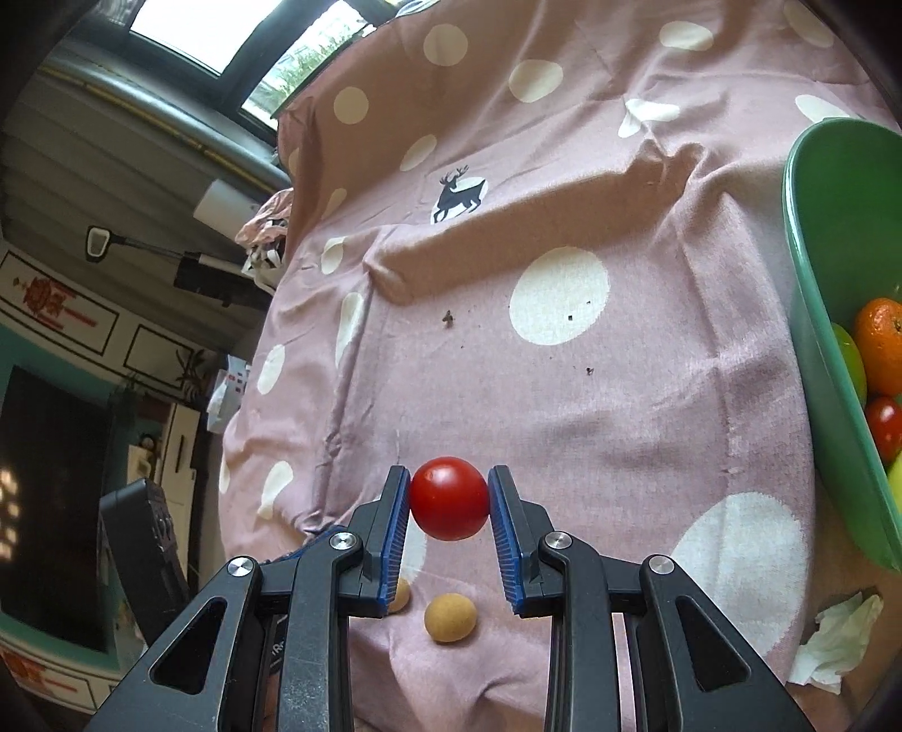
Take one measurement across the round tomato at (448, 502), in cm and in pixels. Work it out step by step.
Real size ≈ 2.9 cm
Endpoints: (444, 456), (453, 540)
Size in the image = √((453 - 444)² + (540 - 456)²) = 84 px
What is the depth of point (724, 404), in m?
0.11
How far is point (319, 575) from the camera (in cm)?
6.3
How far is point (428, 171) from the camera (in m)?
0.36
